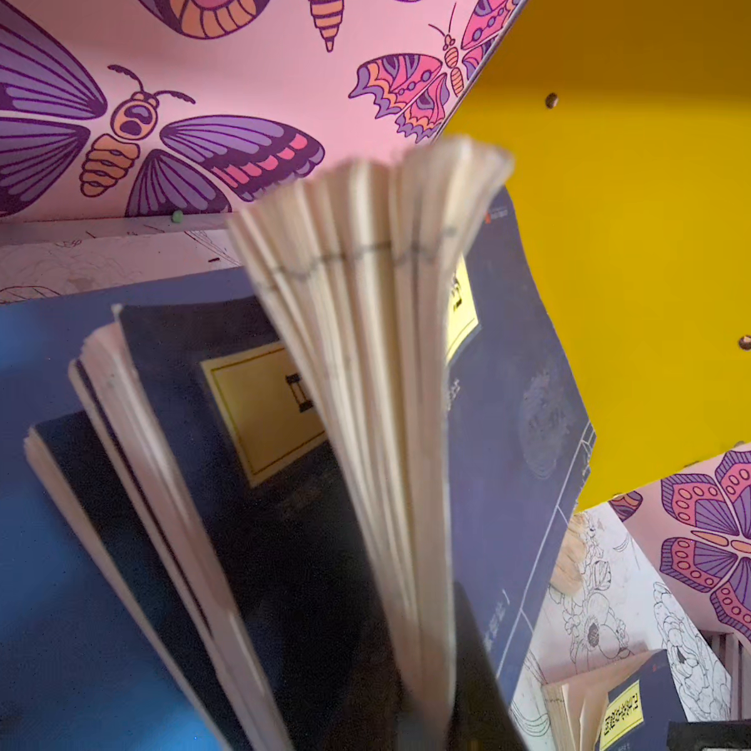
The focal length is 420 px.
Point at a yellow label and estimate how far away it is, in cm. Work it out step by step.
Pixel: (270, 415)
Endpoints: (243, 351), (290, 463)
Span in the image = sqrt((290 - 243)^2 + (463 - 351)^2) = 121 px
Physical span ≈ 2.4 cm
Distance from the camera = focal length * physical span / span in the image = 420 * 2.4 / 121 = 8.3 cm
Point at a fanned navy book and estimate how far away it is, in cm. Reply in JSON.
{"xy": [203, 418], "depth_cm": 7.8}
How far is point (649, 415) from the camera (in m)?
0.199
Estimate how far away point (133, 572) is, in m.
0.103
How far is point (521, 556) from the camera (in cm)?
14.4
